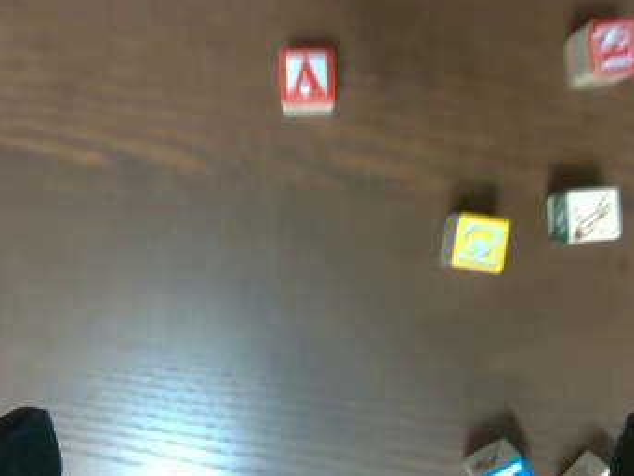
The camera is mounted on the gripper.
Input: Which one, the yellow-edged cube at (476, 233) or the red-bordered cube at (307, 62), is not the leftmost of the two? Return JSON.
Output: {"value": "the yellow-edged cube"}
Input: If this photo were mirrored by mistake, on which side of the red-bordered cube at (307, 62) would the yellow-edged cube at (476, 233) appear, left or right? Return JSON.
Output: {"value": "left"}
